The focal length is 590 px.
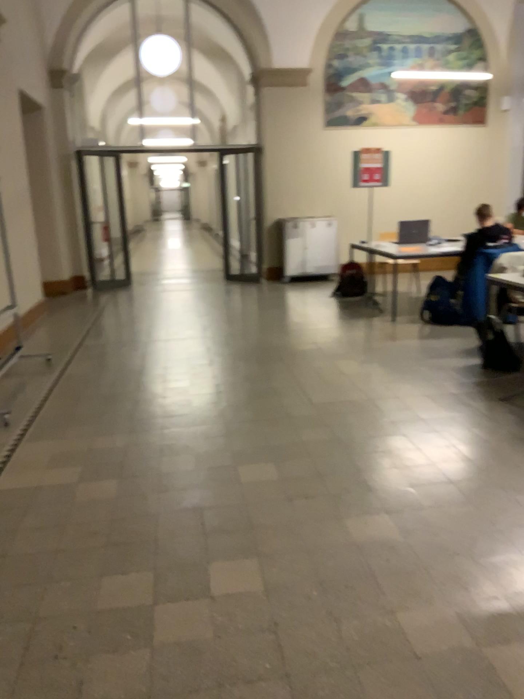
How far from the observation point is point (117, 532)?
2.45m

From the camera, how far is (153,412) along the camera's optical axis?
379cm

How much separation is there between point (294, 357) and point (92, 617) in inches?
125

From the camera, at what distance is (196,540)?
7.80ft

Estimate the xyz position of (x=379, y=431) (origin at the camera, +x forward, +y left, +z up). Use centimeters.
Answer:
(341, -69, -52)

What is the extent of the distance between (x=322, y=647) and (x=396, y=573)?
467 millimetres

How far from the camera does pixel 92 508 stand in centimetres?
266

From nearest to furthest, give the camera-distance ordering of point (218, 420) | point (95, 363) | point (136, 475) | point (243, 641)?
point (243, 641) < point (136, 475) < point (218, 420) < point (95, 363)

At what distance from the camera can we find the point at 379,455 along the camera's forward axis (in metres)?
3.10

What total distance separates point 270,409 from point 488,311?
2.09 m

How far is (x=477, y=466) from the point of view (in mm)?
2945

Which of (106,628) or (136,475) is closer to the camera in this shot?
(106,628)

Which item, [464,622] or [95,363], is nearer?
[464,622]

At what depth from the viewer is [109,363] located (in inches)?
191

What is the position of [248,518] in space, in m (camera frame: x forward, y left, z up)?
(2.53, 0.05, -0.76)

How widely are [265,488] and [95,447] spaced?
1.08 meters

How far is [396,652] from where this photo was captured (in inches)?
70.2

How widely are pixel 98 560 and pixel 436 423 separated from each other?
6.95 feet

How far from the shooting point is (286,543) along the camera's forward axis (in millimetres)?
2350

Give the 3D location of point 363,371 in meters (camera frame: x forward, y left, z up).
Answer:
(4.50, -0.79, -0.23)

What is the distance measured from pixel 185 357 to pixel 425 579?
3.18 metres

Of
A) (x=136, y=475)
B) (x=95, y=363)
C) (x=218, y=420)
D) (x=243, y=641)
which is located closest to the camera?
(x=243, y=641)

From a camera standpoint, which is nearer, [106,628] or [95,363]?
[106,628]
